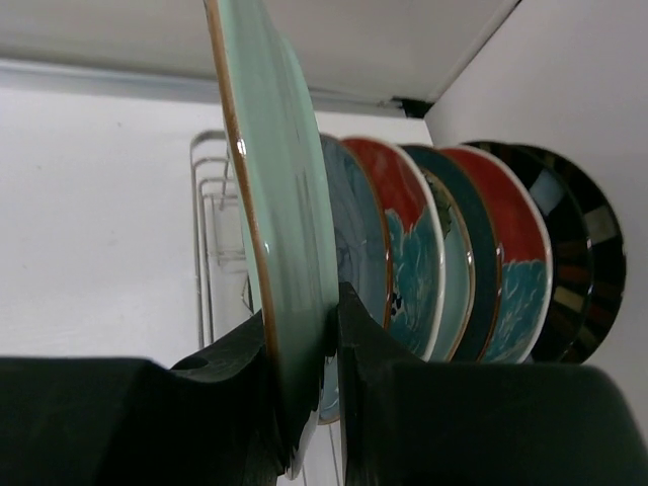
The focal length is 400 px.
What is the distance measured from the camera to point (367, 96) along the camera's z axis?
1.913 feet

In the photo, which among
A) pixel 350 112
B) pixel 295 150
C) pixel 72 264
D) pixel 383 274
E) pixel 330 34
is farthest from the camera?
pixel 350 112

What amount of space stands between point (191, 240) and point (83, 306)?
11.2cm

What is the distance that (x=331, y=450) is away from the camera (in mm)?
375

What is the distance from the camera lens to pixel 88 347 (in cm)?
33.9

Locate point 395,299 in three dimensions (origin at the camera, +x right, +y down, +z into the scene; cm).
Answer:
(4.0, 3.7, 25.2)

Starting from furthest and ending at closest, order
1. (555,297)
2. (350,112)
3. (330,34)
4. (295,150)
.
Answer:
(350,112) > (330,34) > (555,297) > (295,150)

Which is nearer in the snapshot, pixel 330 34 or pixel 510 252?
pixel 510 252

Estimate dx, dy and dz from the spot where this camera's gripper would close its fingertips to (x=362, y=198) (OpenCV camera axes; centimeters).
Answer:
(2.5, -4.5, 10.1)

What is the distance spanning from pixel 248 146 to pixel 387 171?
0.651ft

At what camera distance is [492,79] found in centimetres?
50.7

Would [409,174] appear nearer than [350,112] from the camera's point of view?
Yes

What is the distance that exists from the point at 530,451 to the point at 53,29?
0.52 m

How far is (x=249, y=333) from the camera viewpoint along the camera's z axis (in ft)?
0.31

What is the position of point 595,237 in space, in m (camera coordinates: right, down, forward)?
(0.204, -0.002, 0.305)

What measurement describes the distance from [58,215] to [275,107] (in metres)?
0.36

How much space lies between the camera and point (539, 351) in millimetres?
304

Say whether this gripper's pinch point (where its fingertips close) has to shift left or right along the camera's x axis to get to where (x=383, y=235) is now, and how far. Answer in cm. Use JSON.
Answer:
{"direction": "right", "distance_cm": 3.6}

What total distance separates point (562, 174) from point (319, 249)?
29.3cm

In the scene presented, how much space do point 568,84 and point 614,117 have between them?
0.07 m

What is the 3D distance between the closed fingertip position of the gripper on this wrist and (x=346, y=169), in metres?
0.13

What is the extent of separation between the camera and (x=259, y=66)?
9.4 cm

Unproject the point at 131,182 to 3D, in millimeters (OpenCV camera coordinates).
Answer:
(-207, -59, 405)

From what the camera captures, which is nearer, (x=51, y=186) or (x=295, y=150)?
(x=295, y=150)

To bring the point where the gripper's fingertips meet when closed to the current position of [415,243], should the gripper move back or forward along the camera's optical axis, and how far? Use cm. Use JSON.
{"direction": "forward", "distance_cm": 10.5}

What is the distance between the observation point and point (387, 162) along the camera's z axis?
27.7cm

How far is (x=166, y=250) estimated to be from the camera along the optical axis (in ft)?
1.29
